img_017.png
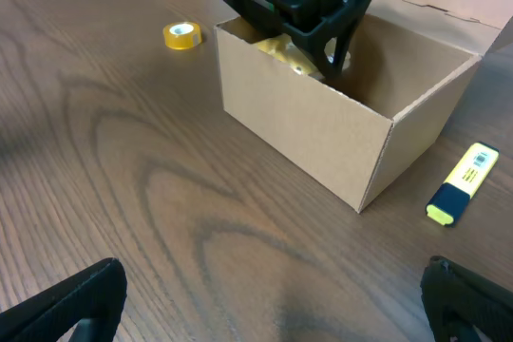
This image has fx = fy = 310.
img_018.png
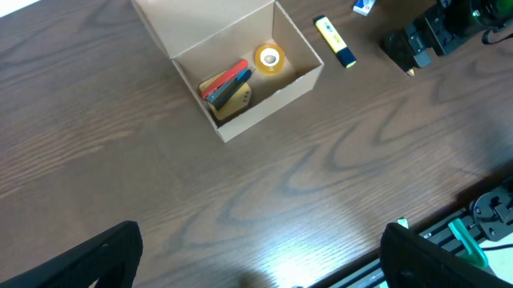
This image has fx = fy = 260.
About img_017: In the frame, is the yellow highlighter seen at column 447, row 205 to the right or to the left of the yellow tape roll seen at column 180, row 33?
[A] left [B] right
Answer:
[B] right
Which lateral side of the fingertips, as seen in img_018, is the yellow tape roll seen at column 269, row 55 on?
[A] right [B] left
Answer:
[A] right
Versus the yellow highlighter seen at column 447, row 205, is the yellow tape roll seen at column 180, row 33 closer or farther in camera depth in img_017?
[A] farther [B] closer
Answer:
[A] farther
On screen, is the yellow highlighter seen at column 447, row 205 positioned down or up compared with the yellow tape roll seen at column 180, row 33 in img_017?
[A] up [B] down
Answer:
[B] down
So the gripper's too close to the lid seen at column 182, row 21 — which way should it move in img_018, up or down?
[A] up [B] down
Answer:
[B] down
